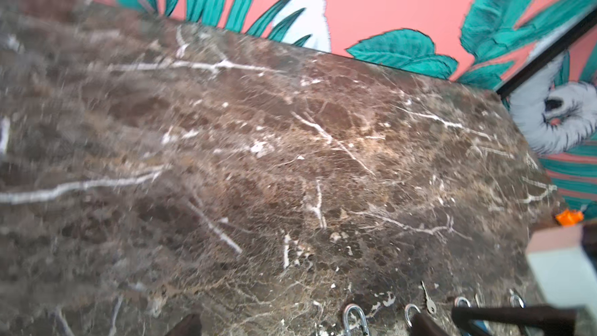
Measuring sideways from the key @ (428, 299), which edge of the frame, left or right, could a ruler reach only in the longest distance?
[1] right [2] left
Answer: [2]
To look directly at the key @ (428, 299), should a person facing the camera head-on turn left or right?
[1] right [2] left
Answer: [2]
